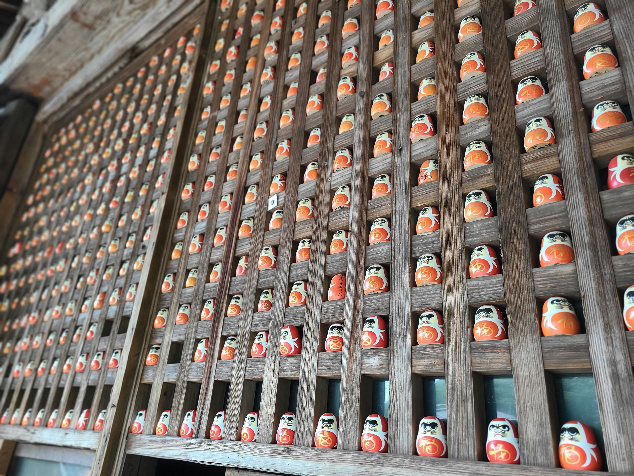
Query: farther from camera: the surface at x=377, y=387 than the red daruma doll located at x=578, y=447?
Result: yep
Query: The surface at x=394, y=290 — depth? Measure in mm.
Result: about 965 millimetres
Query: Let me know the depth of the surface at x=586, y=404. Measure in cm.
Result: about 80.4 centimetres
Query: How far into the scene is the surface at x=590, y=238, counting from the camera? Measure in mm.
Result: about 812 millimetres
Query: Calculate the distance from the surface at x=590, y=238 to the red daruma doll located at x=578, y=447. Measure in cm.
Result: about 24.7 centimetres
